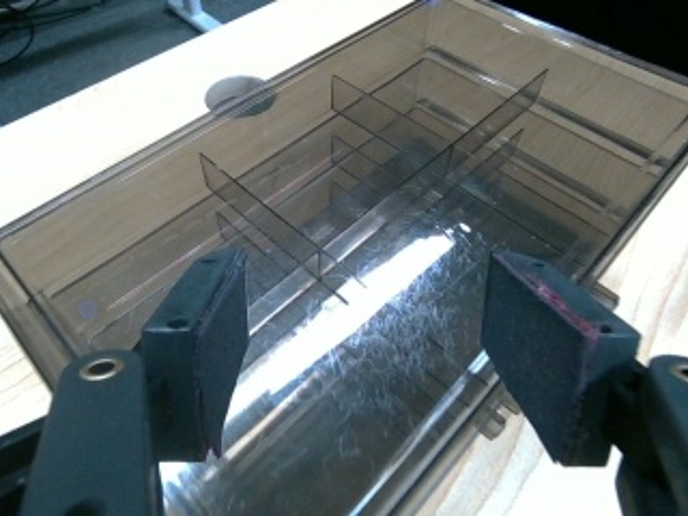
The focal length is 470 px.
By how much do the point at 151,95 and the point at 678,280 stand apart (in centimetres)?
35.0

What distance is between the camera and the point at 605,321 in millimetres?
74

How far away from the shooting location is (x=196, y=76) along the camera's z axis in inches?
13.47

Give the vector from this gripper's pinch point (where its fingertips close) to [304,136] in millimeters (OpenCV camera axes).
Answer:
(-23, -65, 106)

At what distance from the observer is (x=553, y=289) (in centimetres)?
8.5

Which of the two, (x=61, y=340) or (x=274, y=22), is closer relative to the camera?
(x=61, y=340)

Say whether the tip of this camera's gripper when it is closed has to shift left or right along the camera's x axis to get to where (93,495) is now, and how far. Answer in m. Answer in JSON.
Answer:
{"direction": "left", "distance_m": 0.029}

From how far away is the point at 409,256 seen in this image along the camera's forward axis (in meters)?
0.235

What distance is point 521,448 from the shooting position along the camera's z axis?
20.5 cm

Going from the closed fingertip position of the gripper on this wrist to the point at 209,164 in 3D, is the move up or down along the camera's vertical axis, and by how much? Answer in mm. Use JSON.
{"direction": "up", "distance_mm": 43}

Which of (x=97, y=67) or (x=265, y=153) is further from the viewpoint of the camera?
(x=97, y=67)

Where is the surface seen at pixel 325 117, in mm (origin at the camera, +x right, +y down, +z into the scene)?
(-9, -67, 223)

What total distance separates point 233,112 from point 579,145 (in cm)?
16.2

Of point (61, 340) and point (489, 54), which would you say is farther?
point (489, 54)

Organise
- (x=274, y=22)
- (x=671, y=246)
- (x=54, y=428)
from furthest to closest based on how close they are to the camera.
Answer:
1. (x=274, y=22)
2. (x=671, y=246)
3. (x=54, y=428)

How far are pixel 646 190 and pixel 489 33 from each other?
114 millimetres

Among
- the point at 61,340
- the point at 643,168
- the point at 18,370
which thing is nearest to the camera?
the point at 61,340

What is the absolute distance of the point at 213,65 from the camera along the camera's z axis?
351mm

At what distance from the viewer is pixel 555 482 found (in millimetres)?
197

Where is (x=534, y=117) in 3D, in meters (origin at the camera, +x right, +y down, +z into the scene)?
(0.093, -0.069, 0.233)

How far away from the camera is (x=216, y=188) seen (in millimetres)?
184

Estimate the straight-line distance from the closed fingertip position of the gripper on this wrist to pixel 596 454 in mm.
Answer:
58

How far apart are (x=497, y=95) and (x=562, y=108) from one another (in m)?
0.033

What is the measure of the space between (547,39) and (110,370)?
22.2 centimetres

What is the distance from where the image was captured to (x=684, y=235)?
28.0 cm

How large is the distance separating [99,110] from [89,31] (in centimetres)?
152.4

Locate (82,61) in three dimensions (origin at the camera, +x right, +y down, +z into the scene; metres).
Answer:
(-0.817, -0.615, 1.410)
